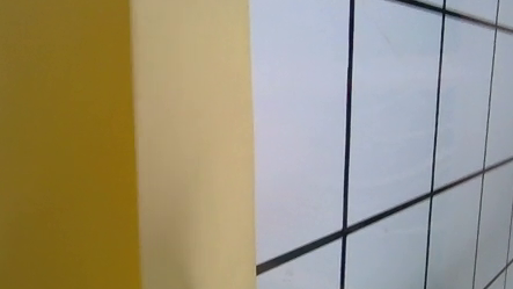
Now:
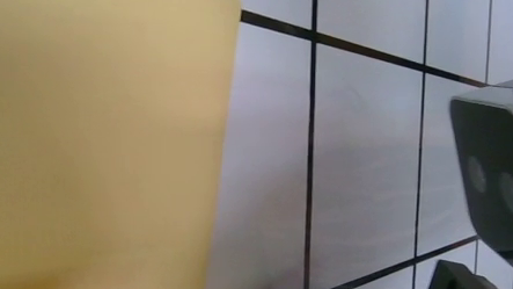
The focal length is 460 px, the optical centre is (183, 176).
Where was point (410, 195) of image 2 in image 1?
[428, 135]
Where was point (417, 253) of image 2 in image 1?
[433, 185]
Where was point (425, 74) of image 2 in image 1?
[444, 17]
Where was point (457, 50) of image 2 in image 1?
out of view
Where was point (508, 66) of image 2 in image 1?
out of view
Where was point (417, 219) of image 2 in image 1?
[433, 157]
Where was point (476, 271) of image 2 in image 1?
[479, 203]
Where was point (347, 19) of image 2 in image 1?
out of view
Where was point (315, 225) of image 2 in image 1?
[351, 166]
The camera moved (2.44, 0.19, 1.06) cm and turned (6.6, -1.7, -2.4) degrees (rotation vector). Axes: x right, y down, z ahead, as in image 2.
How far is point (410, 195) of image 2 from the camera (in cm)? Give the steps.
Same point in image 1: (428, 135)
Lens distortion: small
Corrected for the turn = (428, 135) rotated by (-6.6, 1.7, 2.4) degrees = (446, 199)
Disparity in x = 446 - 410 = 36 px
Pixels from centre = 446 - 183 = 263 px
Depth = (focal length · move right - pixels from centre · move ahead) / disparity = (460 · 2.44 - 263 · 1.06) / 36 = (1122.4 - 278.78) / 36 = 843.62 / 36 = 23.4 cm
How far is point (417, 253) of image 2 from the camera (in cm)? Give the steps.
Same point in image 1: (433, 185)
Lens distortion: small
Corrected for the turn = (433, 185) rotated by (-6.6, 1.7, 2.4) degrees = (452, 250)
Disparity in x = 452 - 417 = 35 px
Pixels from centre = 452 - 183 = 269 px
Depth = (focal length · move right - pixels from centre · move ahead) / disparity = (460 · 2.44 - 269 · 1.06) / 35 = (1122.4 - 285.14) / 35 = 837.26 / 35 = 23.9 cm
